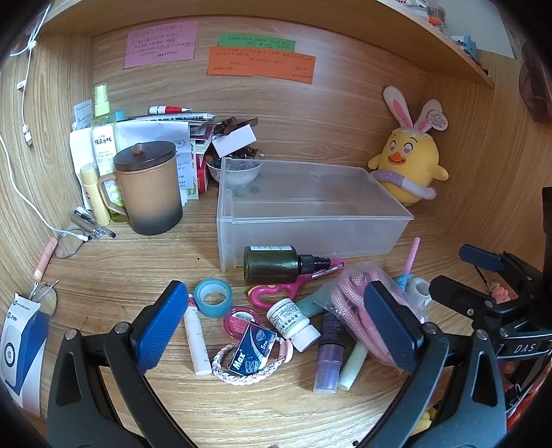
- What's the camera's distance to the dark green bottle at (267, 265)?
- I'd estimate 202 mm.
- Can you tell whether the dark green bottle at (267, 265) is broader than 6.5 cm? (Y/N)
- N
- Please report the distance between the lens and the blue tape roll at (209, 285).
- The blue tape roll at (209, 285) sits about 207 mm away.
